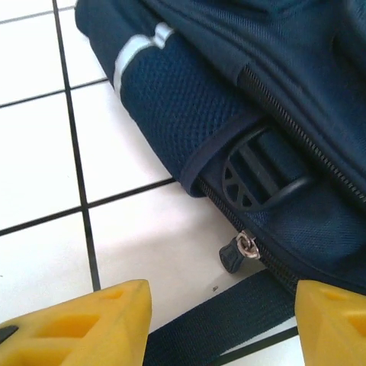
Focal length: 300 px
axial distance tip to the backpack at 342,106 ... 4cm.
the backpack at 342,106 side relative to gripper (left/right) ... Right.
